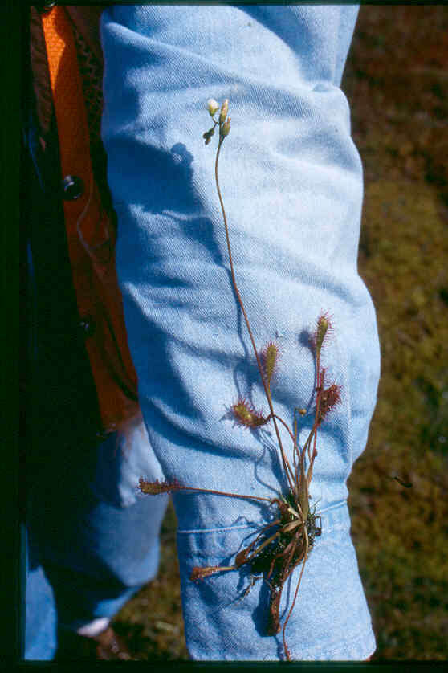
Give your best guess for how wide the drosera anglica plant is. Tell me briefly.
Answer:
Just about 9.4 centimetres.
The plant stem at (246, 317) — real length? Tell me briefly.
Answer:
close to 18.5 centimetres
What's the real length of the drosera anglica plant, longest dimension? Tell me briefly.
Answer:
About 29.0 centimetres, I think.
how far between the plant stem at (246, 317) and the drosera anglica plant at (295, 496)
Tell me briefly.
Answer:
Roughly 9.8 centimetres in a straight line.
